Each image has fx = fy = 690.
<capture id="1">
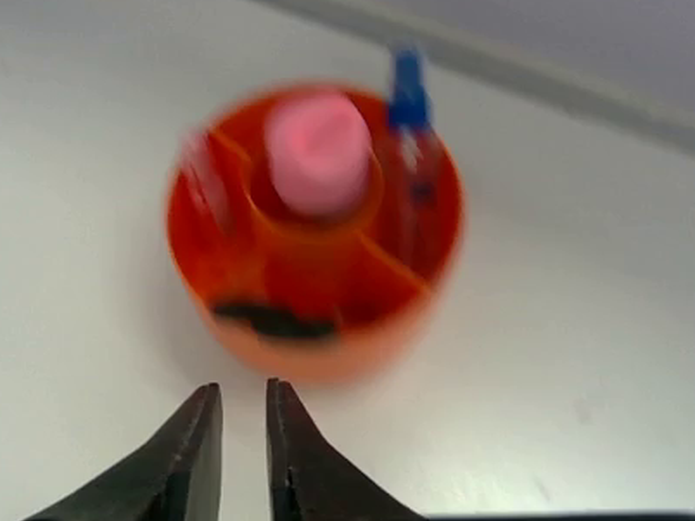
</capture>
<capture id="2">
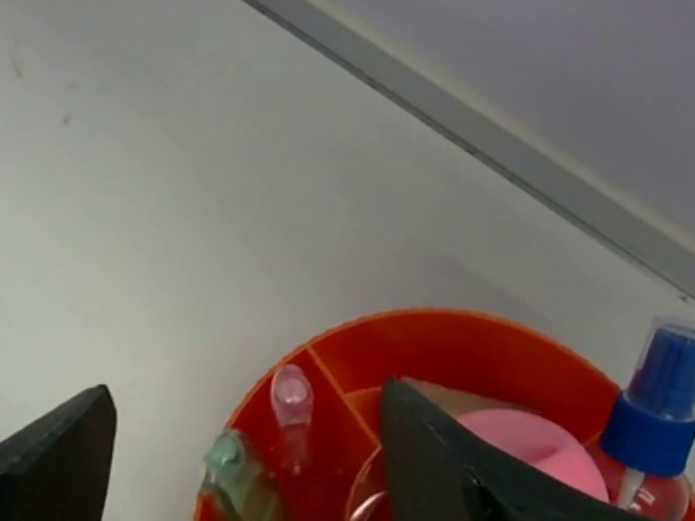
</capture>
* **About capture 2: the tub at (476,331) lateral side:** Right.
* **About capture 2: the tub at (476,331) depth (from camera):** 22.7 cm.
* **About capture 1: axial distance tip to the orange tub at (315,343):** 10.5 cm.
